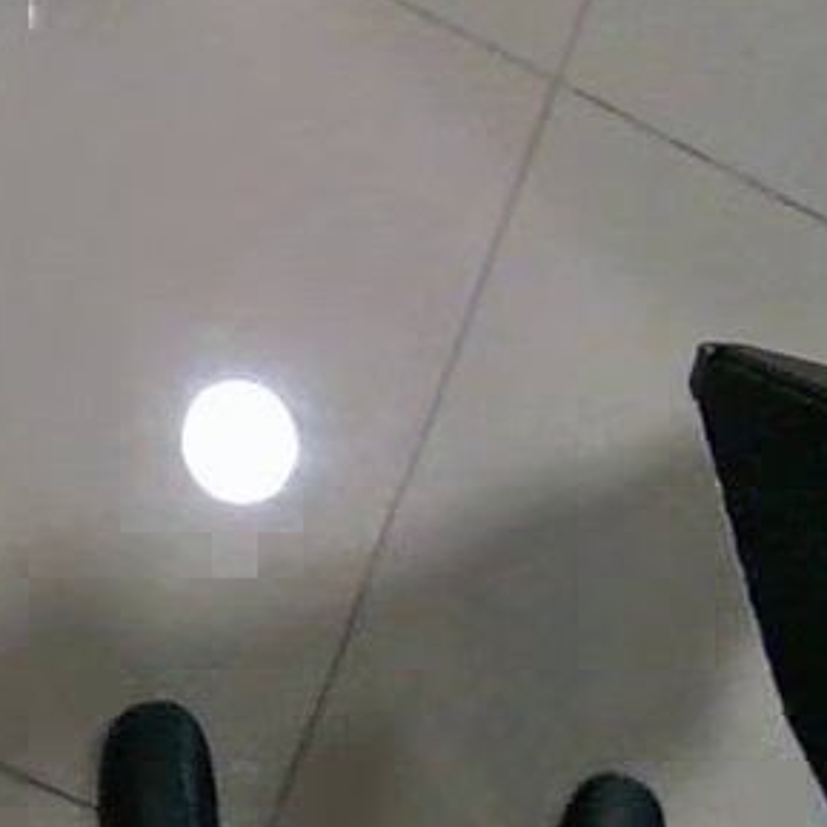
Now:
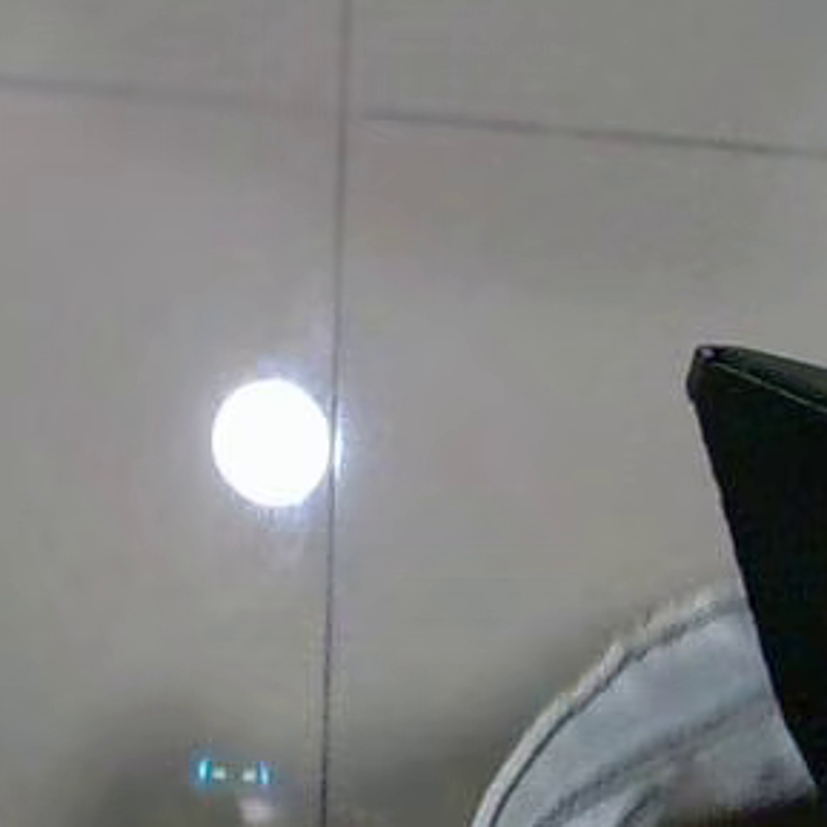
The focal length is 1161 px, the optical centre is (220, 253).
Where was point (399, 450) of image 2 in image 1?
[509, 391]
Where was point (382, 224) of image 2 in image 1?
[561, 192]
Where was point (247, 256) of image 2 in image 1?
[435, 172]
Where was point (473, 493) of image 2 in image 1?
[561, 454]
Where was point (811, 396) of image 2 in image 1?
on the gripper
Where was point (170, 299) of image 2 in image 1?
[356, 181]
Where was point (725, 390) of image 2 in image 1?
on the gripper
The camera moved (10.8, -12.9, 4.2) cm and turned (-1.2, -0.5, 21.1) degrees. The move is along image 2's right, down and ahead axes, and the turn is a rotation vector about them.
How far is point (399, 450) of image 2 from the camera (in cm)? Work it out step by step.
In image 1: (509, 391)
Lens distortion: small
Corrected for the turn = (509, 391) rotated by (1.2, 0.5, -21.1) degrees = (545, 252)
Shift in y = 252 - 450 = -198 px
Pixels from centre = 252 - 253 = -1 px
Depth = (focal length * move down - pixels from centre * move ahead) / shift = (1161 * (-12.9) - (-1) * 4.2) / (-198) = (-14976.9 - (-4.2)) / (-198) = -14972.7 / (-198) = 75.6 cm
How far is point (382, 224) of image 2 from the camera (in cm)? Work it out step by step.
In image 1: (561, 192)
Lens distortion: small
Corrected for the turn = (561, 192) rotated by (1.2, 0.5, -21.1) degrees = (523, 47)
Shift in y = 47 - 224 = -177 px
Pixels from centre = 47 - 253 = -206 px
Depth = (focal length * move down - pixels from centre * move ahead) / shift = (1161 * (-12.9) - (-206) * 4.2) / (-177) = (-14976.9 - (-865.2)) / (-177) = -14111.7 / (-177) = 79.7 cm
